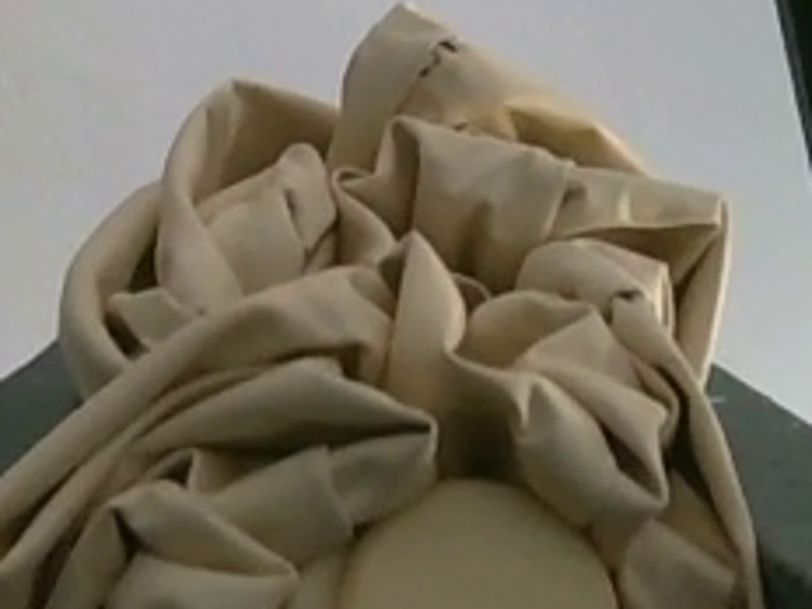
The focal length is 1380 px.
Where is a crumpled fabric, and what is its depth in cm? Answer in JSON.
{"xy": [407, 383], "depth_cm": 8.9}
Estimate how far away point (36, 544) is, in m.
0.081
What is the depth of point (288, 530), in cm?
8.2
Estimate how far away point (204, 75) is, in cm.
89.0
